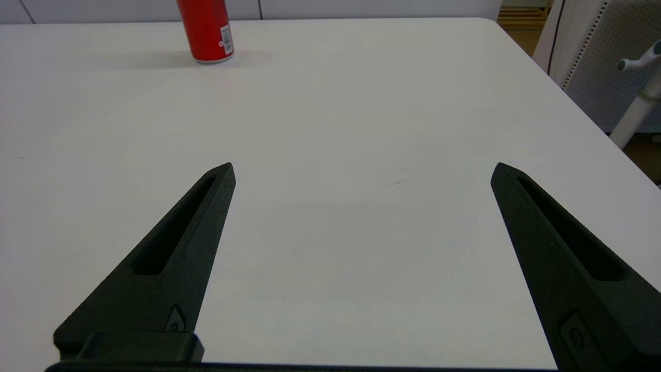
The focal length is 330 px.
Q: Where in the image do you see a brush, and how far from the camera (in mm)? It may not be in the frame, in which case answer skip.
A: skip
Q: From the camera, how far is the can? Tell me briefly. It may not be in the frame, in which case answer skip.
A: Close to 442 millimetres.
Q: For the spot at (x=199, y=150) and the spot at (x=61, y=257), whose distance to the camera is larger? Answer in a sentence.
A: The spot at (x=199, y=150) is more distant.
